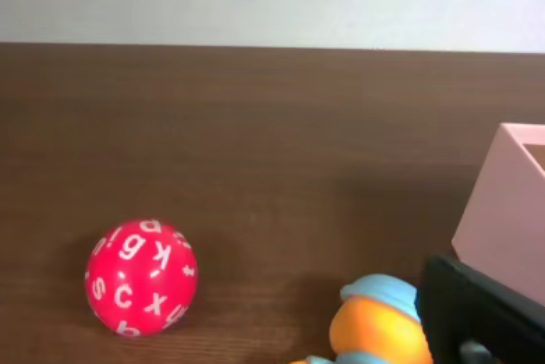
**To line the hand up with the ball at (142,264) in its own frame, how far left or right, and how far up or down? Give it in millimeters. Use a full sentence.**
To center the ball at (142,264) on the tool axis, the gripper moves 34 mm to the left and 101 mm down.

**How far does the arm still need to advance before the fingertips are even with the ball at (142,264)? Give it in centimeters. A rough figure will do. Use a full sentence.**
The remaining forward travel before the fingers are even with the ball at (142,264) is 11 cm.

